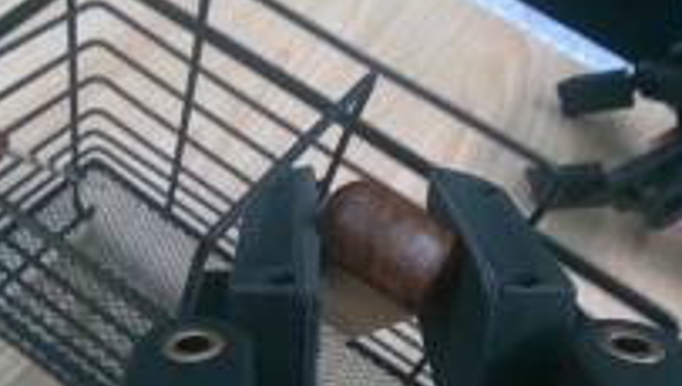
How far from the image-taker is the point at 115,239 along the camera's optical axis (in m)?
0.310

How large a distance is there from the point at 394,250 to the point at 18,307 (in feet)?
0.748

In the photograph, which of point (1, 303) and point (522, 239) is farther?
point (1, 303)

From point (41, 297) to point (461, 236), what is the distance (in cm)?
23.0

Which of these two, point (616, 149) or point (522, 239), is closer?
point (522, 239)

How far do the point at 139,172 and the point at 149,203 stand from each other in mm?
23

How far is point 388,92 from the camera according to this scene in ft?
1.379

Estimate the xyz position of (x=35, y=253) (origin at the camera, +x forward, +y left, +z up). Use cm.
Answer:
(29.4, 12.6, -2.5)

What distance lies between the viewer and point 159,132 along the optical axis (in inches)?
13.89

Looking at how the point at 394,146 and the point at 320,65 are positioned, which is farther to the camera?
the point at 320,65

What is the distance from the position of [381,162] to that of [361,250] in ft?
0.959

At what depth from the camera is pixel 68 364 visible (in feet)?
0.884

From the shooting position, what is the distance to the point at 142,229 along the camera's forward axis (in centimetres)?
31.7

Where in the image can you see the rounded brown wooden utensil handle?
(391,246)

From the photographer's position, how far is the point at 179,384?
65mm

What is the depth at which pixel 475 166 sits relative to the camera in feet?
1.323

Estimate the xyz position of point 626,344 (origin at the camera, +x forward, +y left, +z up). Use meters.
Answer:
(0.074, -0.028, -0.015)

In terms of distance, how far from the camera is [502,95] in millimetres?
447

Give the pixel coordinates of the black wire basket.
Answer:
(146, 125)
